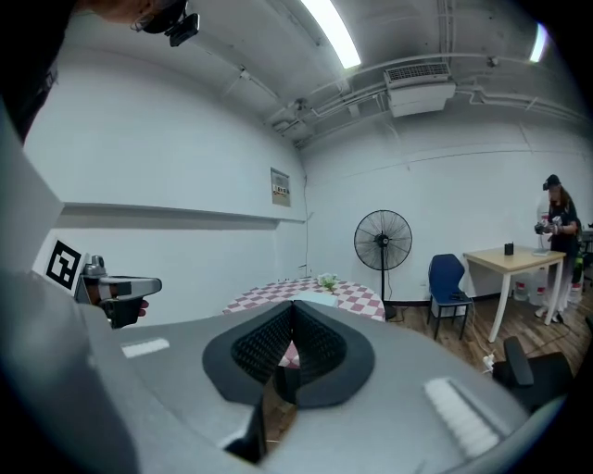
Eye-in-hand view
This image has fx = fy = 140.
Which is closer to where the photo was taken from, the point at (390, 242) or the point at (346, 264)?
The point at (390, 242).
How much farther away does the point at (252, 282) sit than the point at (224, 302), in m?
0.32 metres.
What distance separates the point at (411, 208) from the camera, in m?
1.58 metres.
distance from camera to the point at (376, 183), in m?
1.84 metres.
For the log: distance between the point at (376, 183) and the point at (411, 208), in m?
0.61 metres.
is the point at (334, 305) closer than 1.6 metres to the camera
Yes.
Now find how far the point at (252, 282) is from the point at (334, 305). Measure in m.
1.22 metres.
